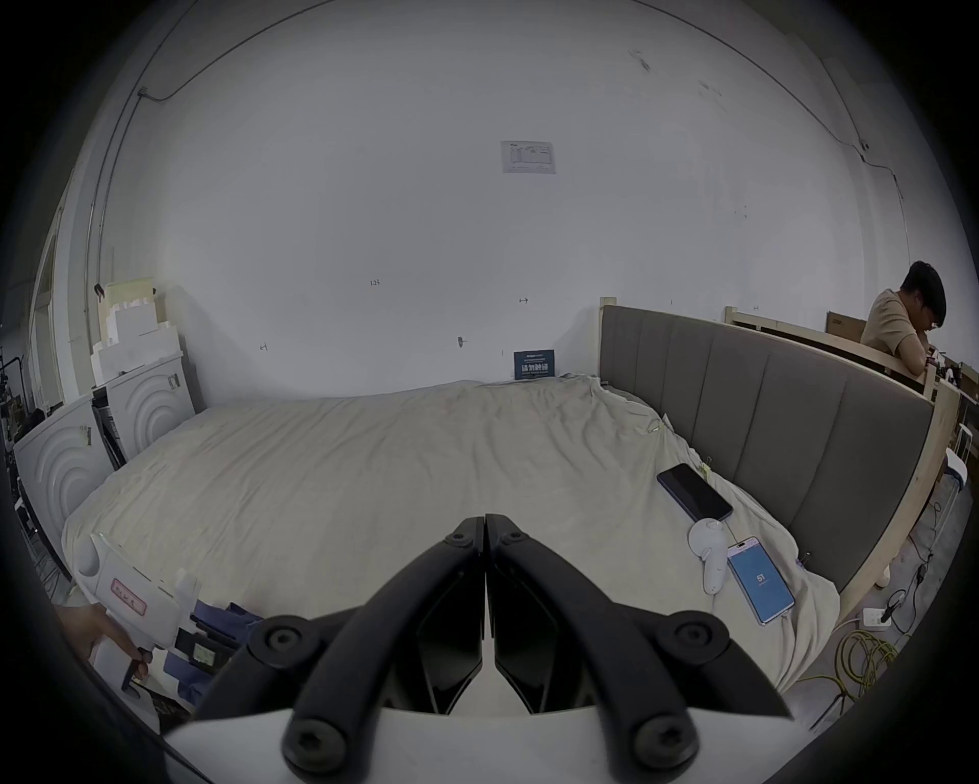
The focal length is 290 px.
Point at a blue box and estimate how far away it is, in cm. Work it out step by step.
Pixel: (528, 363)
Edges: (514, 366), (554, 363)
Span in pixels = √((554 - 514)² + (366 - 363)²) = 40 px
Real span ≈ 17.7 cm
Depth = focal length × real span / span in pixels = 290 × 17.7 / 40 = 128.3 cm
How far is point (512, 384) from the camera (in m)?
1.164
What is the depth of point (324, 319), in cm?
111.8
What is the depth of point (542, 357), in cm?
124.0
